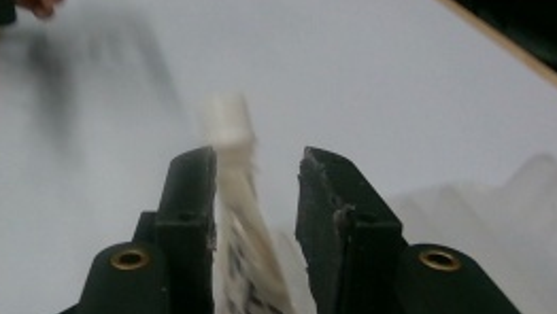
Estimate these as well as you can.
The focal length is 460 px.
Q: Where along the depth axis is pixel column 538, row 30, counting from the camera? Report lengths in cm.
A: 162.5 cm
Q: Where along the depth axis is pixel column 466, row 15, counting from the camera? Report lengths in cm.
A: 55.9 cm
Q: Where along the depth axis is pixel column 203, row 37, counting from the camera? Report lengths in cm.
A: 49.4 cm
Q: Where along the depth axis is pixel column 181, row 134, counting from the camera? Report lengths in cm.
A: 38.4 cm
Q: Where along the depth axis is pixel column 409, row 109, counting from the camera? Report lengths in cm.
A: 42.5 cm
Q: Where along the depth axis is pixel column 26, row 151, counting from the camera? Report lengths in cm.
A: 35.7 cm
